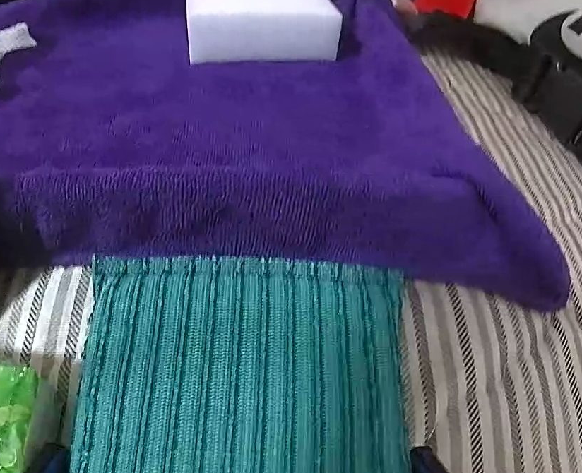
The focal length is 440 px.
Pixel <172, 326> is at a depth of 4 inches.
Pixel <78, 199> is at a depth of 5 inches.
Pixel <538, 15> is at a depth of 9 inches.
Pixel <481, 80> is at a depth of 10 inches.
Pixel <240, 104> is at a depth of 8 inches.
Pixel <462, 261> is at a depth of 6 inches.
